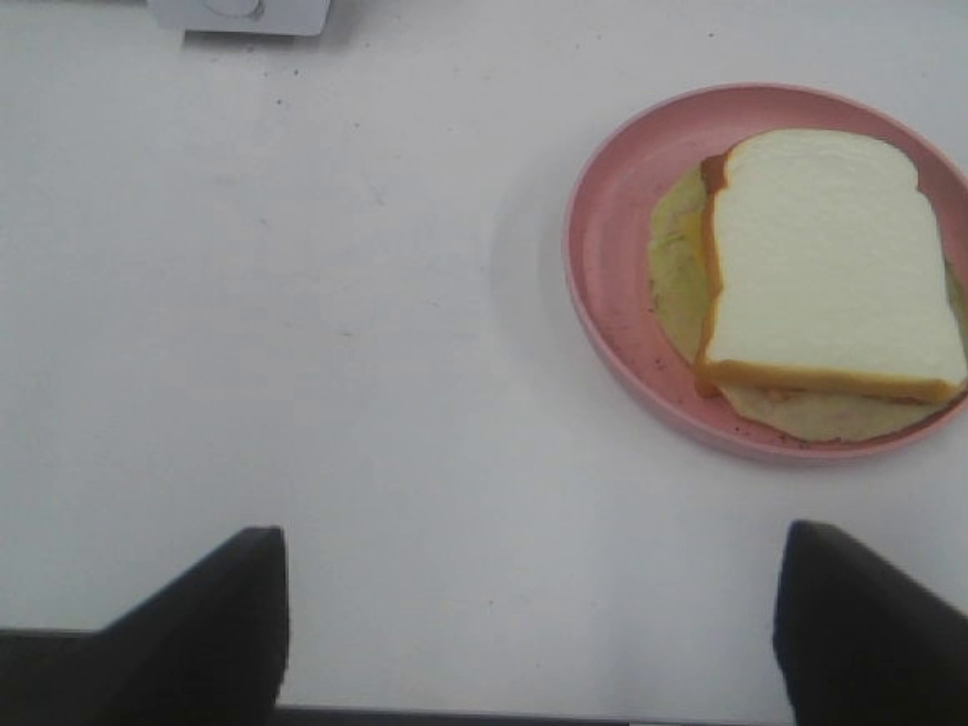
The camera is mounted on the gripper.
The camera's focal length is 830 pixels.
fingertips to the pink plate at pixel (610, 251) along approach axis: 303 millimetres
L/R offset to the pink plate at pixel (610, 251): Right: 44 millimetres
